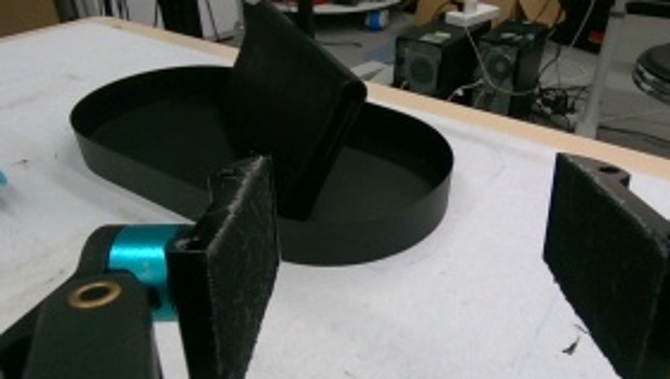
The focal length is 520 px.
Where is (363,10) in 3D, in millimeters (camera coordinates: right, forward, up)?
(168, 2969, 1000)

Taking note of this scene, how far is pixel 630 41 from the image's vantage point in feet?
5.199

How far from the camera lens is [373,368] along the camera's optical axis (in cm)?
22.5

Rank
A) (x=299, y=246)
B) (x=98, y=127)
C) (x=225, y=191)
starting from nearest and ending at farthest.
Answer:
1. (x=225, y=191)
2. (x=299, y=246)
3. (x=98, y=127)

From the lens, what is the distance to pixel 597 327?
0.298 ft

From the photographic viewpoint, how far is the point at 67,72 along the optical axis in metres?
0.557

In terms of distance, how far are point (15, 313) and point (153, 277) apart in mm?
222

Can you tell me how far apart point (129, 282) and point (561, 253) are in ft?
0.283

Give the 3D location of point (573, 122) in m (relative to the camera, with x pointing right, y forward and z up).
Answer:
(0.874, 1.854, 0.244)

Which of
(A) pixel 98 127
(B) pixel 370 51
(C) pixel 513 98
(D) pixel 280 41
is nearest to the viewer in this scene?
(D) pixel 280 41

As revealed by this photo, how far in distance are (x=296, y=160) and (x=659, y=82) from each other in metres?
0.849

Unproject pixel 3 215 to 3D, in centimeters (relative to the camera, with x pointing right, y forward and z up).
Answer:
(-20.6, 33.6, -1.7)

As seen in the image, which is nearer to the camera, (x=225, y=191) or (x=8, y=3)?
(x=225, y=191)

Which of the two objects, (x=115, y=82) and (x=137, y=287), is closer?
(x=137, y=287)

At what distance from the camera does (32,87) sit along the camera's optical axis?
0.524m

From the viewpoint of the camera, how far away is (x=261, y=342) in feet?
0.792

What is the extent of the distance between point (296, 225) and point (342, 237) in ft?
0.081

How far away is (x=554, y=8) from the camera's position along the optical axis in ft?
8.100

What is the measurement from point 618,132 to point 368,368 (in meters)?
1.926

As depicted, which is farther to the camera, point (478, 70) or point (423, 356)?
point (478, 70)

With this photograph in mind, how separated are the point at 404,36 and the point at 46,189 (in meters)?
1.471

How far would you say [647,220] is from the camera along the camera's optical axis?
0.259 ft

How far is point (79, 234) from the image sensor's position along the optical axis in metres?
0.316
